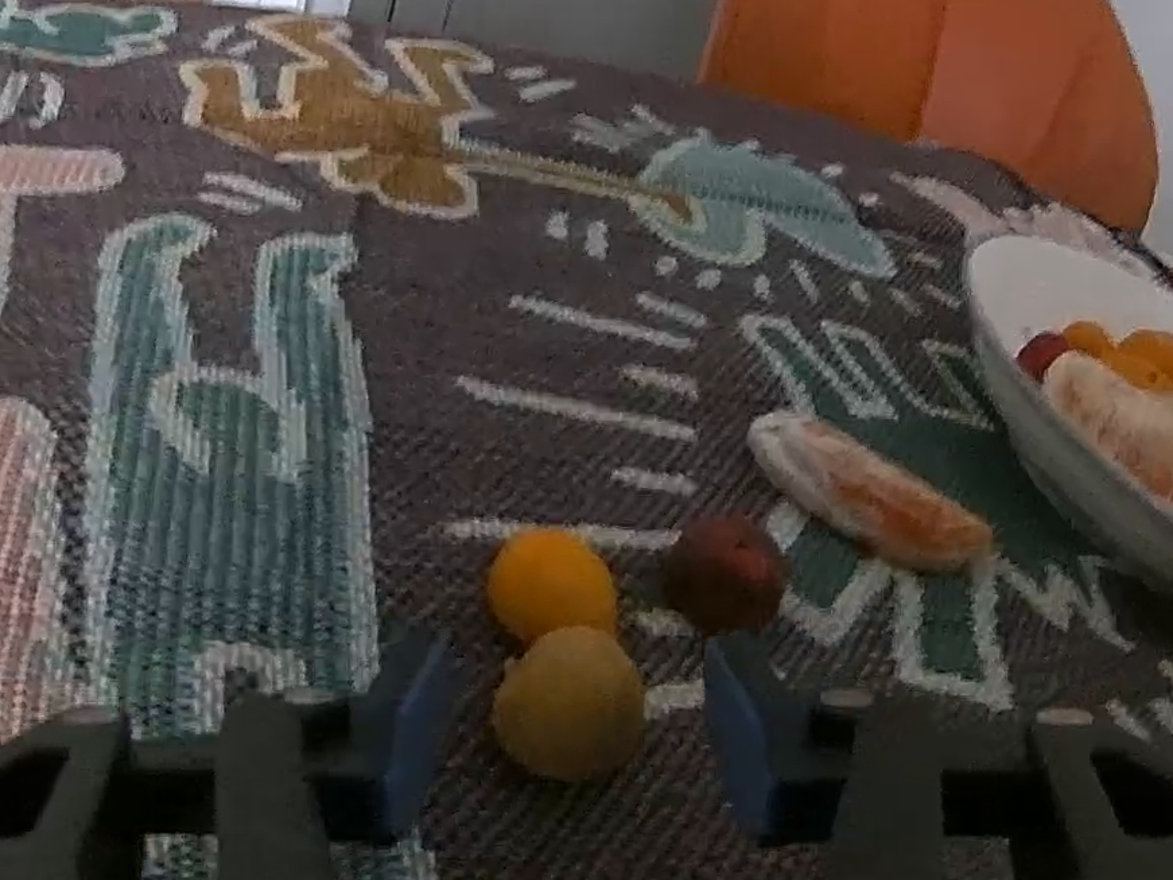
width (the dark red fruit near x=726, y=572) (m): 0.027
true distance the orange chair near x=932, y=16 to the dark red fruit near x=726, y=572 (m): 0.748
the small yellow fruit near x=568, y=704 z-depth (m): 0.162
sensor-to-orange fruit near x=551, y=585 distance (m): 0.183
